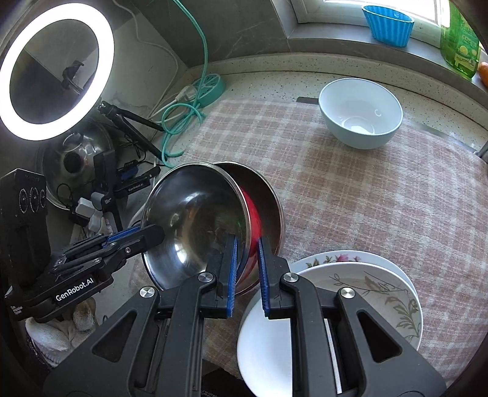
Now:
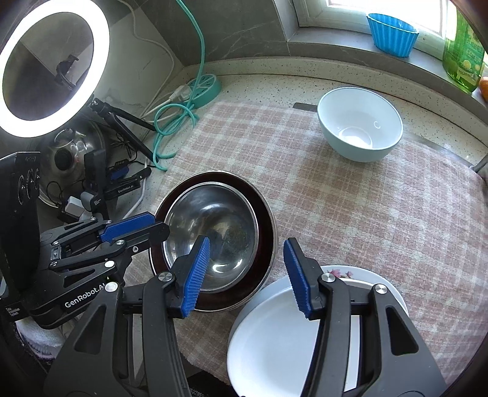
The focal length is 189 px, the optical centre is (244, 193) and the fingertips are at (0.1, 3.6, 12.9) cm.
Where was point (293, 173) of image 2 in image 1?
[299, 163]
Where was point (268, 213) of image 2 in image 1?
[276, 203]
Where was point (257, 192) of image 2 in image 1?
[266, 183]
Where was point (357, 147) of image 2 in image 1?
[358, 133]
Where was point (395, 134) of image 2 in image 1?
[396, 120]
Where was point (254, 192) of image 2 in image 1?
[261, 179]
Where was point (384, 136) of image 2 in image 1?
[384, 123]
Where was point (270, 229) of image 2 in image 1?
[278, 218]
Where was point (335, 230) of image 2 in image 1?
[341, 217]
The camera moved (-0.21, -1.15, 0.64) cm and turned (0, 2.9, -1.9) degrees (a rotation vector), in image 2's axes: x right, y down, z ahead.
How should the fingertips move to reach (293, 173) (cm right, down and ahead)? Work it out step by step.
In image 1: (299, 163)
Lens distortion: small
Without the rotation = (299, 163) rotated by (0, -2.9, 1.9) degrees = (290, 165)
Parallax in y = 165 − 173 = -8 px, too small to triangulate
Depth by eye ≈ 23.9 cm
Right of the camera ≈ 6.4 cm
Down from the camera ≈ -2.5 cm
Offset = (right, down, depth) − fingertips = (6.4, -2.5, 23.9) − (0.1, 3.6, 12.9) = (6.3, -6.1, 11.0) cm
Between the fingers? no
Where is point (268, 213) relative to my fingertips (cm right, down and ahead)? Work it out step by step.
In image 1: (276, 203)
Lens distortion: small
Without the rotation = (276, 203) rotated by (0, -2.9, 1.9) degrees = (266, 204)
Parallax in y = 204 − 213 = -9 px, too small to triangulate
Depth by eye ≈ 16.0 cm
Right of the camera = (x − centre x) × depth ÷ focal length = (268 − 244) × 16.0 ÷ 189 = 2.0 cm
Down from the camera = (y − centre y) × depth ÷ focal length = (213 − 193) × 16.0 ÷ 189 = 1.7 cm
Offset = (right, down, depth) − fingertips = (2.0, 1.7, 16.0) − (0.1, 3.6, 12.9) = (1.9, -1.9, 3.1) cm
Between the fingers? no
